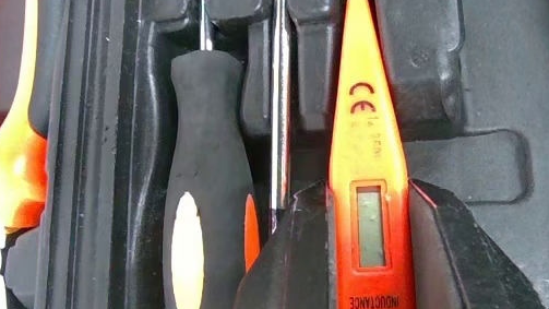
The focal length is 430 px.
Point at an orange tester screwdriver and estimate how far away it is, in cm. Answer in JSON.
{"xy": [368, 128], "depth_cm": 9.6}
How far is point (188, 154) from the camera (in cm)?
10.8
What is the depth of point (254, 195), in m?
0.114
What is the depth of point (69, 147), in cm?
11.1
